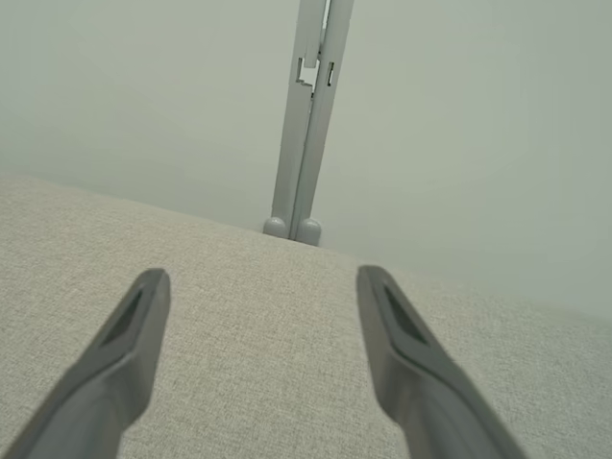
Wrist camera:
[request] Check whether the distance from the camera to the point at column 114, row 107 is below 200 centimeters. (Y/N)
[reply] Y
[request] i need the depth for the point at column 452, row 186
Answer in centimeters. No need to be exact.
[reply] 74 centimeters from the camera.
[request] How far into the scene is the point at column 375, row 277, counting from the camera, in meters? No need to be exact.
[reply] It's about 0.10 meters away.
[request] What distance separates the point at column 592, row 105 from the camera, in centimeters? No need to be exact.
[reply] Its depth is about 67 centimeters.
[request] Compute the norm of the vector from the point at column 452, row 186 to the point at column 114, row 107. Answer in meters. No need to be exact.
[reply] Approximately 0.55 meters.
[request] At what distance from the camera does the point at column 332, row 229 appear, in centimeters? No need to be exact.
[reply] The point at column 332, row 229 sits about 81 centimeters away.
